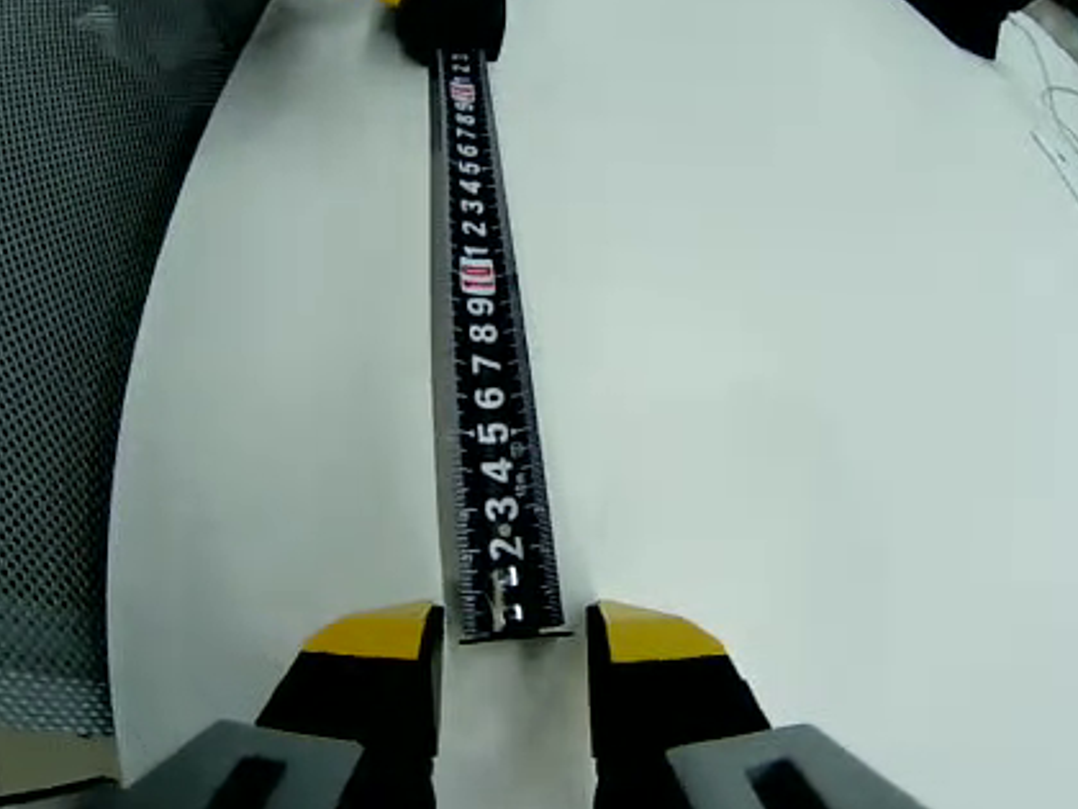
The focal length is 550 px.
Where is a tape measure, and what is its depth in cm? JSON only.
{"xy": [491, 471], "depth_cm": 13.8}
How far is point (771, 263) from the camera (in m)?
0.181
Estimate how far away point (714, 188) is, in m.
0.198
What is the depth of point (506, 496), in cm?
13.4
